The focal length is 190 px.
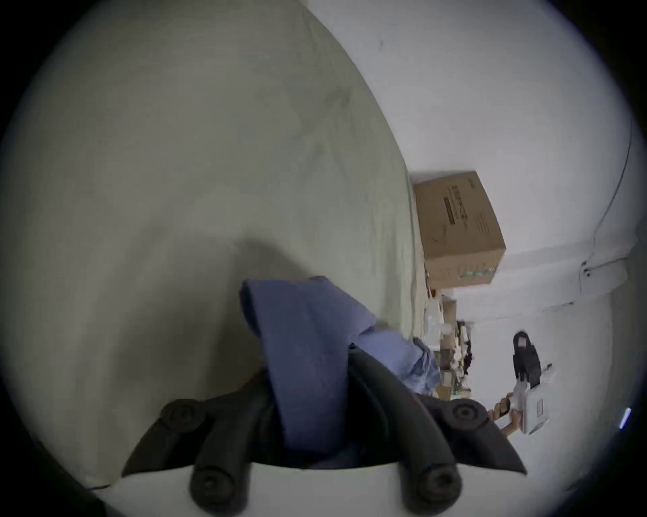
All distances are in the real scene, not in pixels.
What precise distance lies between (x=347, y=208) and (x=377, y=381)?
180 mm

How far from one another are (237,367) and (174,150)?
0.110 m

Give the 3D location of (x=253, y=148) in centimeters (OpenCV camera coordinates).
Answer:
(-4.5, -7.1, 10.4)

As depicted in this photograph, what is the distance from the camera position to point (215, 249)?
0.081 m

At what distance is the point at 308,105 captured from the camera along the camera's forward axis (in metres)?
0.170

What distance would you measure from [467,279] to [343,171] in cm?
133.3

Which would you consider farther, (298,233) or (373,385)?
(298,233)

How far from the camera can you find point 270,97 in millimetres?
120

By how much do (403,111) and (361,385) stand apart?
46.31 inches

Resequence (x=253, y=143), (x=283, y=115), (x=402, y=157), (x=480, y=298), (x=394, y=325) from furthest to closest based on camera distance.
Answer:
(x=480, y=298) → (x=402, y=157) → (x=394, y=325) → (x=283, y=115) → (x=253, y=143)

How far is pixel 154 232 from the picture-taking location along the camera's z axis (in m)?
0.057

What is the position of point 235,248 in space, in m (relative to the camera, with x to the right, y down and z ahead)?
(-0.045, -0.006, 0.090)

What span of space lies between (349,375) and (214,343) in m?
0.063

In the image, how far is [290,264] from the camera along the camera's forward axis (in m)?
0.123

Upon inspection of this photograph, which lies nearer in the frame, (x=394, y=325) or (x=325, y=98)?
(x=325, y=98)

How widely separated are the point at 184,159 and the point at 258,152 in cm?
5.2

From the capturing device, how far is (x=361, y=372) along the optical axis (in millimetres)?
72

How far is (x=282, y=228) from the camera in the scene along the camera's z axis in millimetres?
121

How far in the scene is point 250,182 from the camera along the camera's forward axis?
10.2cm

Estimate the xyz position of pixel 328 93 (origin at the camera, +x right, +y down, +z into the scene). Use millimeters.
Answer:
(7, -257, 223)

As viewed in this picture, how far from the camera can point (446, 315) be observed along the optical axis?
66.36 inches

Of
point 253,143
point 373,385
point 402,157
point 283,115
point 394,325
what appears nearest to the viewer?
point 373,385

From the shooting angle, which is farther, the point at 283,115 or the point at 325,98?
the point at 325,98
